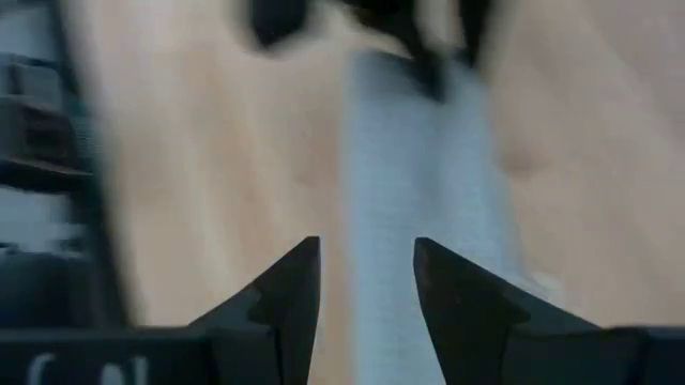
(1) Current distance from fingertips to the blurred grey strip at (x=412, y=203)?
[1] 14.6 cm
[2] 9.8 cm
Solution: [2] 9.8 cm
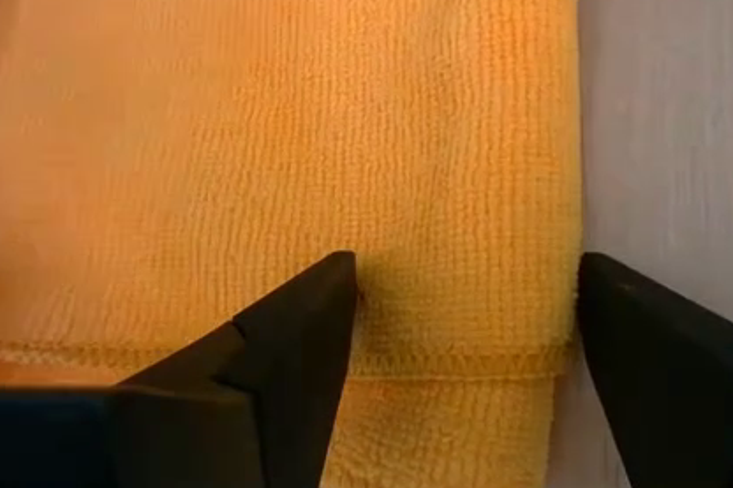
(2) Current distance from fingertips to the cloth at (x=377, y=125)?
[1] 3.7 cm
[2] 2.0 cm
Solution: [1] 3.7 cm
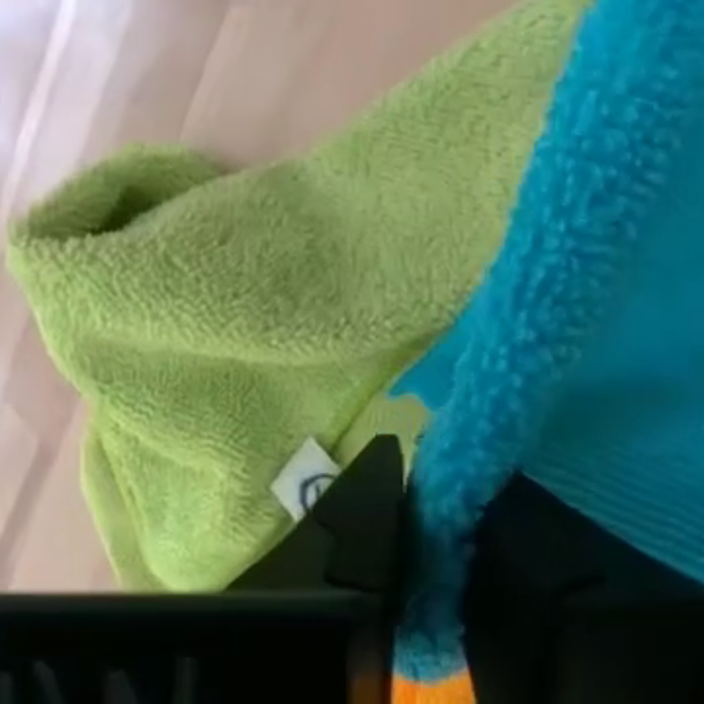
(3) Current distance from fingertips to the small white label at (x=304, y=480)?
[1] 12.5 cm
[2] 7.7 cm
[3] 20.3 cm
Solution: [2] 7.7 cm
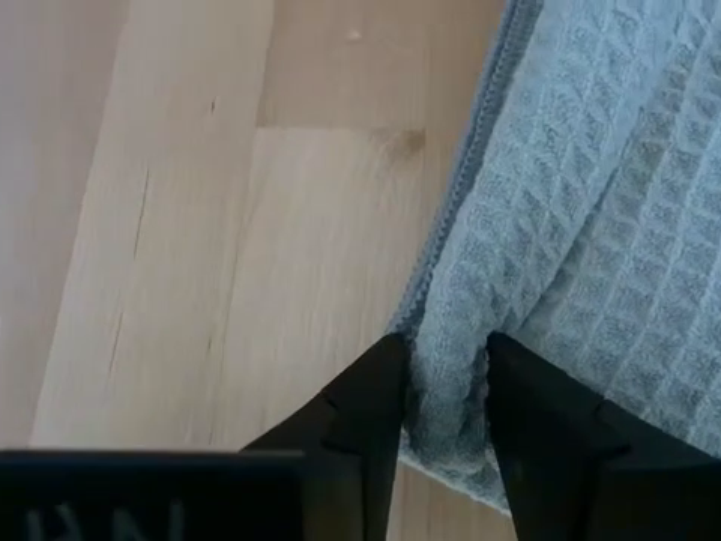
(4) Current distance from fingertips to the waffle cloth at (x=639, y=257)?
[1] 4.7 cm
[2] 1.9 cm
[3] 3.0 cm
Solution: [1] 4.7 cm
